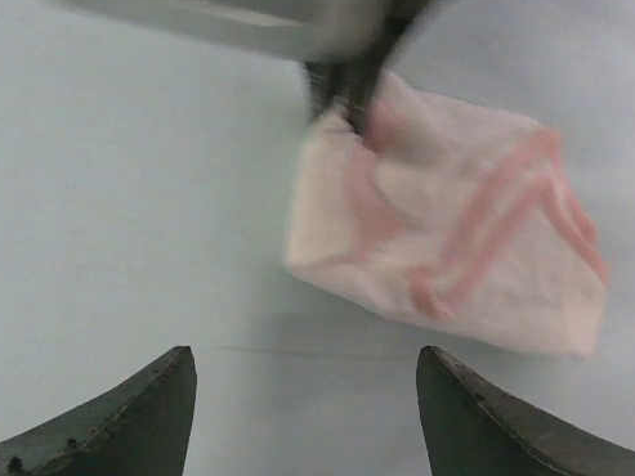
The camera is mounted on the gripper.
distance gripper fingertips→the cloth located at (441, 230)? 10.6 cm
